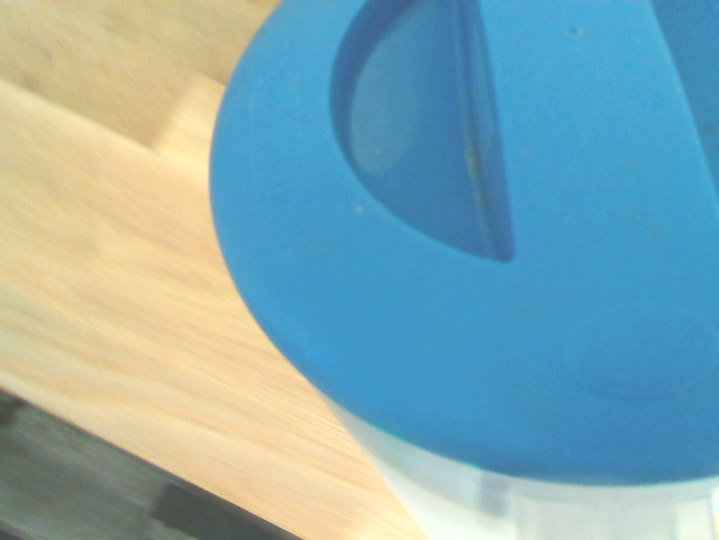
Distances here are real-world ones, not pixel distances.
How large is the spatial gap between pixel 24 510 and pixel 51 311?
0.978 metres

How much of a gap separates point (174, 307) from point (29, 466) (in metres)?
0.983

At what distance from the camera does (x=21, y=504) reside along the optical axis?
3.903ft

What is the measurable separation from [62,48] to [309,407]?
252 mm

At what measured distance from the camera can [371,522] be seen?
1.271 feet

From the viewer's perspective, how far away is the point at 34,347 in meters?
0.393

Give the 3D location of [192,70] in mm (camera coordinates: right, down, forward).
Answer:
(-98, -112, 398)

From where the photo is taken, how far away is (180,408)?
15.40 inches

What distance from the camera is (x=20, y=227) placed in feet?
1.291

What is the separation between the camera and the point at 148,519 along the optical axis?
117.9cm

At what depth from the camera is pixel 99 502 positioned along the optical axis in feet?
3.896

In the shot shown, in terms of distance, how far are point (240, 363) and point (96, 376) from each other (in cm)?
8.3

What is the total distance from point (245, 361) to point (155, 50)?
7.41 inches

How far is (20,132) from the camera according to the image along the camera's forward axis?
395mm

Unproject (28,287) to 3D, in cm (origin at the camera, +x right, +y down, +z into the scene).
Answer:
(-19.0, 1.3, 39.3)

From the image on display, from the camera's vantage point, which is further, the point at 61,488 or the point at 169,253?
the point at 61,488

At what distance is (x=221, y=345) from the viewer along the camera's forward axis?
391mm

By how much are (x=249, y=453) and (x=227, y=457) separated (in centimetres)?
1.3

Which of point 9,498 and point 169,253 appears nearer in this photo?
point 169,253

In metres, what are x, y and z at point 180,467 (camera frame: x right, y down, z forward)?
(-0.103, 0.116, 0.391)
